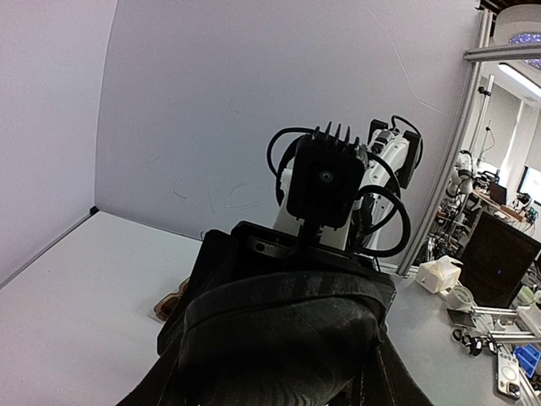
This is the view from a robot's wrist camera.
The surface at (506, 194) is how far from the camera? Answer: about 222.5 cm
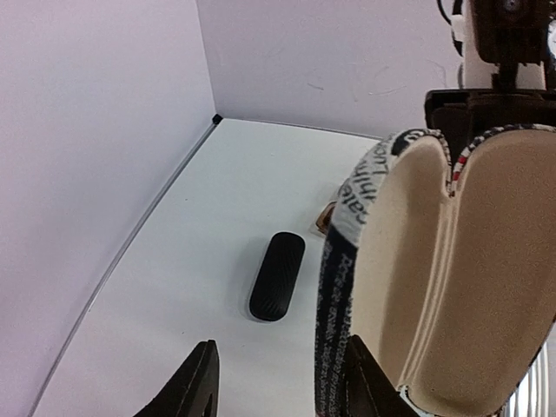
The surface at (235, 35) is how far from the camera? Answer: about 67.6 cm
